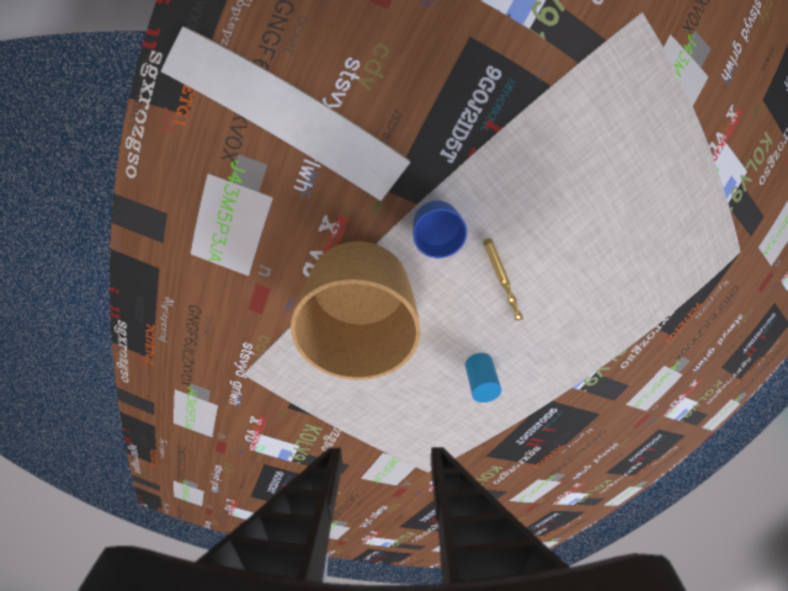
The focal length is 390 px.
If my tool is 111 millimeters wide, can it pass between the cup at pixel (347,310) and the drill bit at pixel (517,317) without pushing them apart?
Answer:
no
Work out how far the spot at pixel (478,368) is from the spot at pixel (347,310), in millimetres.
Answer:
121
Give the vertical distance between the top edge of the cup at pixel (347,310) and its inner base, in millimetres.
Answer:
55
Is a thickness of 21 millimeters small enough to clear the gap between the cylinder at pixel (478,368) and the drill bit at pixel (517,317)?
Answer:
yes
